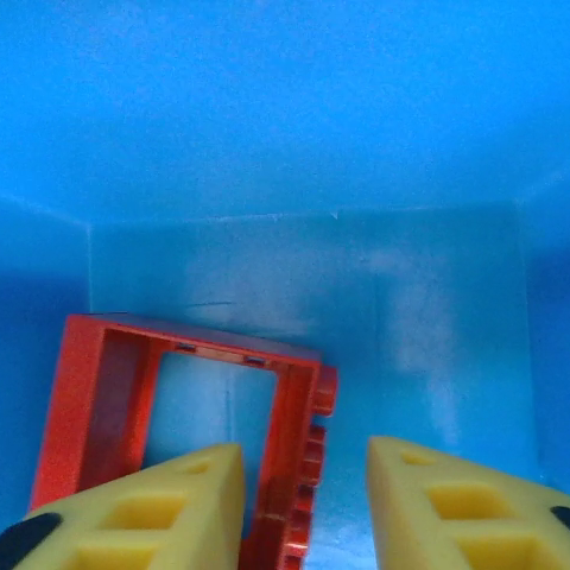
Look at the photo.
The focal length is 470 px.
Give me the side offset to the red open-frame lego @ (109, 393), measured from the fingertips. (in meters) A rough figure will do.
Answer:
Estimate: 0.05 m left.
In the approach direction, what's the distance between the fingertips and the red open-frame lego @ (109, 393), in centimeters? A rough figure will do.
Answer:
Close to 2 cm.
